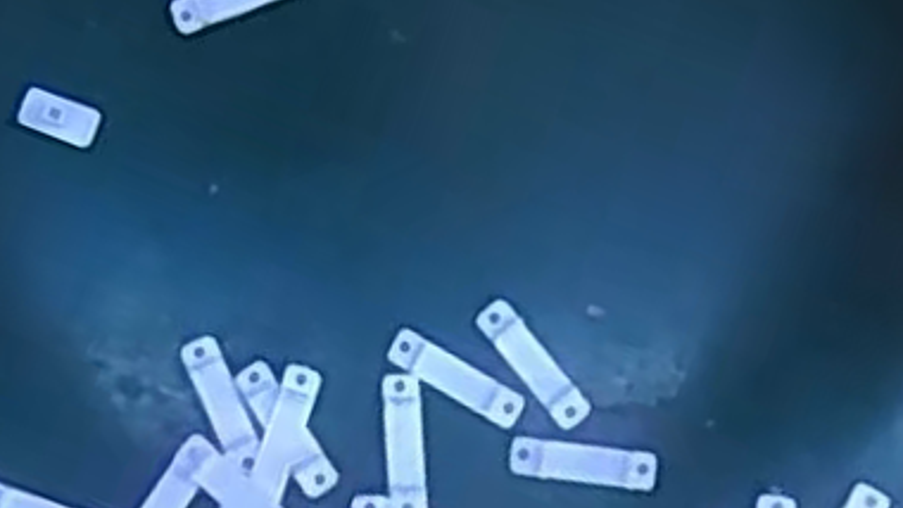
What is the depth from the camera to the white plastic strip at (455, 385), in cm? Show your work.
Opposite edges: (391, 342), (520, 417)
Real size across the view ~ 3.9 cm
Size in pixels = sqrt((520 - 391)**2 + (417 - 342)**2) = 149 px
Focal length ~ 1510 px
Distance from the camera = focal length * real size / size in pixels = 1510 * 3.9 / 149 = 39.5 cm
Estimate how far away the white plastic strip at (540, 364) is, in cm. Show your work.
Opposite edges: (485, 306), (580, 423)
Real size across the view ~ 3.9 cm
Size in pixels = sqrt((580 - 485)**2 + (423 - 306)**2) = 151 px
Distance from the camera = focal length * real size / size in pixels = 1510 * 3.9 / 151 = 39.0 cm
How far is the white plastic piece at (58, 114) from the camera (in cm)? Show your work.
Opposite edges: (18, 103), (98, 134)
Real size across the view ~ 2.2 cm
Size in pixels = sqrt((98 - 18)**2 + (134 - 103)**2) = 86 px
Distance from the camera = focal length * real size / size in pixels = 1510 * 2.2 / 86 = 38.6 cm
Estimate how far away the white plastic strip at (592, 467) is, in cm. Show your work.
Opposite edges: (509, 455), (657, 474)
Real size across the view ~ 3.8 cm
Size in pixels = sqrt((657 - 509)**2 + (474 - 455)**2) = 149 px
Distance from the camera = focal length * real size / size in pixels = 1510 * 3.8 / 149 = 38.5 cm
